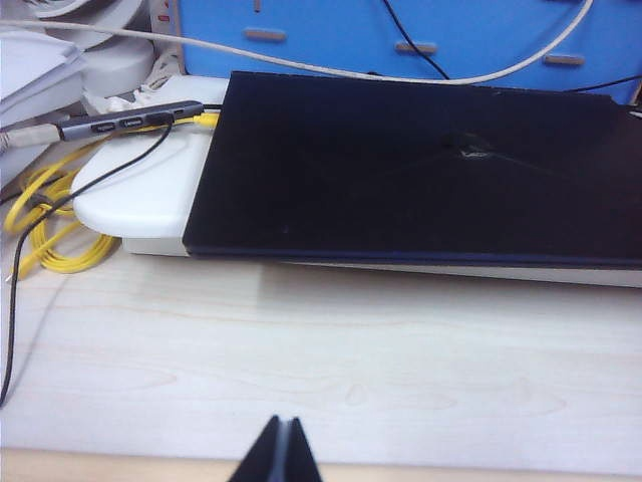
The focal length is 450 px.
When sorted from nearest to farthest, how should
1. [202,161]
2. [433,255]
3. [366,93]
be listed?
[433,255], [202,161], [366,93]

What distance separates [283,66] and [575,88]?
30.5cm

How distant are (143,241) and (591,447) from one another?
0.29 meters

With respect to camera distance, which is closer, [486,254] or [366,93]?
[486,254]

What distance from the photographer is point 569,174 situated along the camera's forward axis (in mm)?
308

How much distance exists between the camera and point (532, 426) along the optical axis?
0.821ft

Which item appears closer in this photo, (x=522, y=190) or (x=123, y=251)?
(x=522, y=190)

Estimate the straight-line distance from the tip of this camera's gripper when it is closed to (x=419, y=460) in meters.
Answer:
0.16

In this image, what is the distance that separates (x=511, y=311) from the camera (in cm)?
31.6

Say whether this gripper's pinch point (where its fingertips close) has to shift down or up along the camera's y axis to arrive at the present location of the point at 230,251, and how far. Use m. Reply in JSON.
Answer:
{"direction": "up", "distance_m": 0.033}

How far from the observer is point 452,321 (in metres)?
0.31

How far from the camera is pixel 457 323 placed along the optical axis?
305mm

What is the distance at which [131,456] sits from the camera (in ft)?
0.73

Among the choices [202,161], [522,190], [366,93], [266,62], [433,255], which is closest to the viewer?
[433,255]

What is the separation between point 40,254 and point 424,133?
289 mm

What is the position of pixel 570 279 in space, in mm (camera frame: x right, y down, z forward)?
(162, 25, 308)

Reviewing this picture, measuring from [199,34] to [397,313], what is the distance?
0.33 m

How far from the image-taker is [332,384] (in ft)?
0.86

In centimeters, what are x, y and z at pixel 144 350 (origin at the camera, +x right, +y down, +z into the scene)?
(-11.0, 6.5, 27.2)

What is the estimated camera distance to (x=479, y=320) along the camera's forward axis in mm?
308

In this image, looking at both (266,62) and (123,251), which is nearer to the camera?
(123,251)

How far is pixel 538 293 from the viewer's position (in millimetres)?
332

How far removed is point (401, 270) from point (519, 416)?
0.12 meters

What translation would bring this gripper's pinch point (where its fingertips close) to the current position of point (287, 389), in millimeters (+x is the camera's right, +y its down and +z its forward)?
(-15, 45, 163)

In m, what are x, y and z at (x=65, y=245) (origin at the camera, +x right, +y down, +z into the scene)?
(-0.192, 0.002, 0.333)

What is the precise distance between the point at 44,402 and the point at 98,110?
0.27 metres

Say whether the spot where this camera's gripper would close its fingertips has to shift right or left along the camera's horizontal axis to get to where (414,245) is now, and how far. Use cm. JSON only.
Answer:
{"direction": "right", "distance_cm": 5.5}
